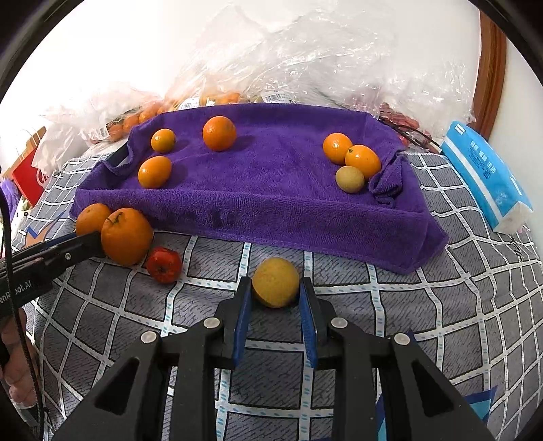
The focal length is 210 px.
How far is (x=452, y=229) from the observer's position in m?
0.146

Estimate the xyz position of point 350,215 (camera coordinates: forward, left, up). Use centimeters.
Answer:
(11.8, -4.4, 0.9)

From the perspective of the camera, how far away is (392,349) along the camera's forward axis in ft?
0.196

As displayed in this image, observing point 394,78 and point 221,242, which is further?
point 394,78

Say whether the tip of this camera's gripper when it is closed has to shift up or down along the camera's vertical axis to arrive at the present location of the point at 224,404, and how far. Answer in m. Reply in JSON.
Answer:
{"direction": "down", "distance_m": 0.053}

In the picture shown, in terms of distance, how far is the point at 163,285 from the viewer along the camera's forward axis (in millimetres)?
123

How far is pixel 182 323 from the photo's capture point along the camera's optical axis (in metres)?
0.107

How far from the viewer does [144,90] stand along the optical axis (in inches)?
13.99

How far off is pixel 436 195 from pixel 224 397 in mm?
258

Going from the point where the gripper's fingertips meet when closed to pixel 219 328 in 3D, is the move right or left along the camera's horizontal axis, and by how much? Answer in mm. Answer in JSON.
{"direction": "left", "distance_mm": 23}

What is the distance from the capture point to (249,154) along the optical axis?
21.8 centimetres

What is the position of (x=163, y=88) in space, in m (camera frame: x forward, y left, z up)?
(0.355, 0.265, 0.337)

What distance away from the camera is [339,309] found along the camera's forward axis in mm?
111

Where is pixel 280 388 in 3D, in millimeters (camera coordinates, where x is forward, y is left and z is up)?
(85, -3, -80)

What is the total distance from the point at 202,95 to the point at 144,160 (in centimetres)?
16.9

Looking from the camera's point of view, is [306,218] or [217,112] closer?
[306,218]

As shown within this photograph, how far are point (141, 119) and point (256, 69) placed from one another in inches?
9.97

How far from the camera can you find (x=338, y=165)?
20.0cm

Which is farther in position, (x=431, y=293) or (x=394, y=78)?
(x=394, y=78)

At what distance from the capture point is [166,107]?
1.120 ft

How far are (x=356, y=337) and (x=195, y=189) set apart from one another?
176mm

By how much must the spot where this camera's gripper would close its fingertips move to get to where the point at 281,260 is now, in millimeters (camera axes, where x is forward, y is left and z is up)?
(-13, -2, 20)

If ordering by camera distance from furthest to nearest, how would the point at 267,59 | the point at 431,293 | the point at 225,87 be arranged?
the point at 225,87
the point at 267,59
the point at 431,293

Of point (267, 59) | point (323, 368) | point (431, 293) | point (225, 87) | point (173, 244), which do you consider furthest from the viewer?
point (225, 87)

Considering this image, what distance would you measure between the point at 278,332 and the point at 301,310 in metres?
0.020

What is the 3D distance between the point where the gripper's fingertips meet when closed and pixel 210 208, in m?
0.067
